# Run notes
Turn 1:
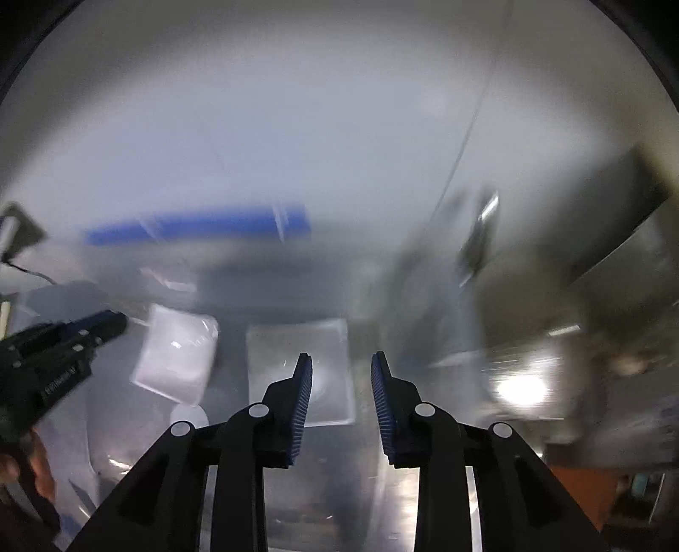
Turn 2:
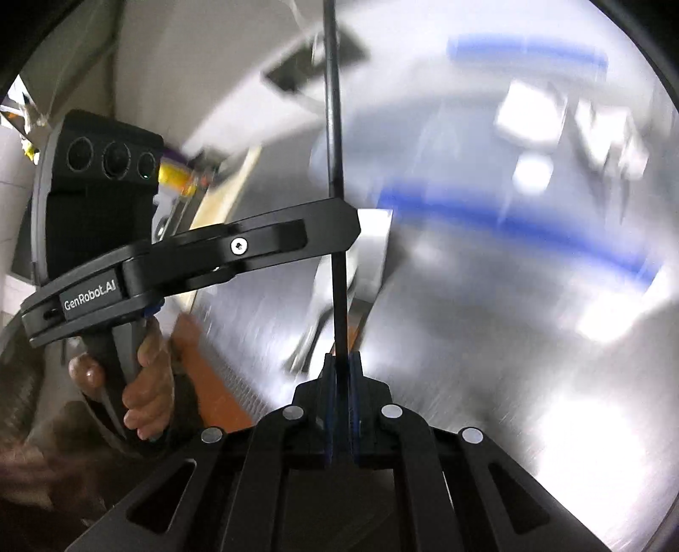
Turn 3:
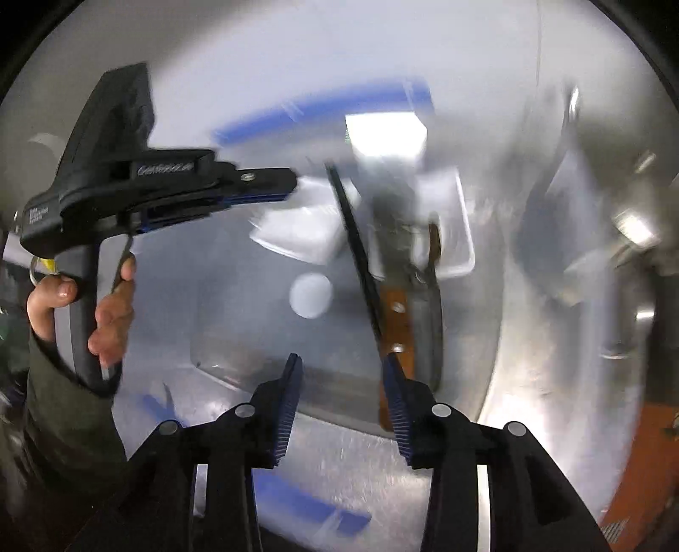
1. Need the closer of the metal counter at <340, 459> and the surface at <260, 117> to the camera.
the metal counter at <340, 459>
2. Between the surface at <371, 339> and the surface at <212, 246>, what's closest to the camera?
the surface at <371, 339>
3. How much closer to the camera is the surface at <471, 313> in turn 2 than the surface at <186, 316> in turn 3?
130 mm
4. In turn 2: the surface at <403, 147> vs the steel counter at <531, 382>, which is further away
the surface at <403, 147>
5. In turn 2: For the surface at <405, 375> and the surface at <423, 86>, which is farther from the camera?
the surface at <423, 86>
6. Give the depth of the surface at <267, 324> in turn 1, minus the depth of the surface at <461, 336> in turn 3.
122 mm
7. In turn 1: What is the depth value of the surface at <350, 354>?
~310 mm
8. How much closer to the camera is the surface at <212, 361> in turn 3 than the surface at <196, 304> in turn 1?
47 mm
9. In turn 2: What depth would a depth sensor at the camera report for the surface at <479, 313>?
~195 mm
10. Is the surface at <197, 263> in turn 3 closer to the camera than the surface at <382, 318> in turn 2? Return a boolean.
false
